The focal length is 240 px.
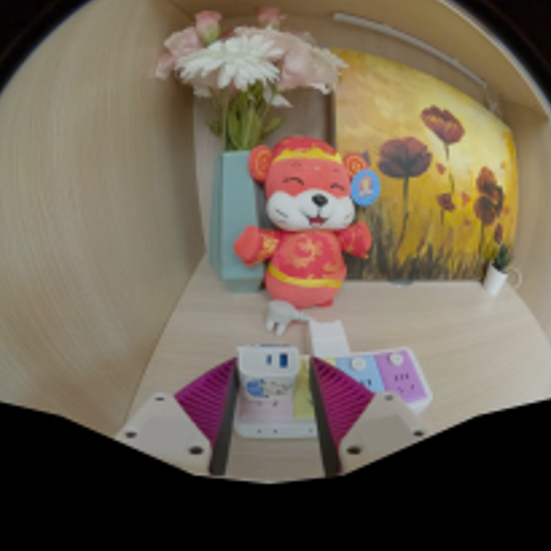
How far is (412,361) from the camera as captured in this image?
0.655 feet

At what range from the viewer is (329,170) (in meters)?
0.251

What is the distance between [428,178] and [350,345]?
0.956 feet

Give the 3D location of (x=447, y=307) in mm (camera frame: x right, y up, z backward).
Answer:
(290, -56, -313)

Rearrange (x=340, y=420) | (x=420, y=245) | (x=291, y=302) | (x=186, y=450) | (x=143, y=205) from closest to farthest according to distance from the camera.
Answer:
(x=186, y=450) → (x=340, y=420) → (x=143, y=205) → (x=291, y=302) → (x=420, y=245)

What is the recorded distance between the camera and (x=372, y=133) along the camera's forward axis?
0.281 meters

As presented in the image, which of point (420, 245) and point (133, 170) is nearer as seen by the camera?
point (133, 170)

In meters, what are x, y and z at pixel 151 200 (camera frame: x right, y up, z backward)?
(-0.149, 0.091, -0.246)

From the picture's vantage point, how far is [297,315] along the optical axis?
0.273 metres

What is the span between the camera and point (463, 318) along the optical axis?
28.7 centimetres

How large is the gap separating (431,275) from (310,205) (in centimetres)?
28.8

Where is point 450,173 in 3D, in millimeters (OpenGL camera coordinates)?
(305, 174, -290)

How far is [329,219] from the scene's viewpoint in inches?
10.03

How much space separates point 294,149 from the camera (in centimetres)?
25.1

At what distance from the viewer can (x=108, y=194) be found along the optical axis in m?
0.165

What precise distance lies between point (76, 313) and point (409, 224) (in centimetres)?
43.8

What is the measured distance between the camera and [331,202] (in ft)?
0.808

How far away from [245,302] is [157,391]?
179 mm

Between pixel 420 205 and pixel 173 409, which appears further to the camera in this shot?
pixel 420 205

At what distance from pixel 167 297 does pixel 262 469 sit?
25.0cm

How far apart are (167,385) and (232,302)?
6.17 inches

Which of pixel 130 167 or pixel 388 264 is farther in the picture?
pixel 388 264

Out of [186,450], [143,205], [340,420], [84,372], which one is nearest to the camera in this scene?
[186,450]
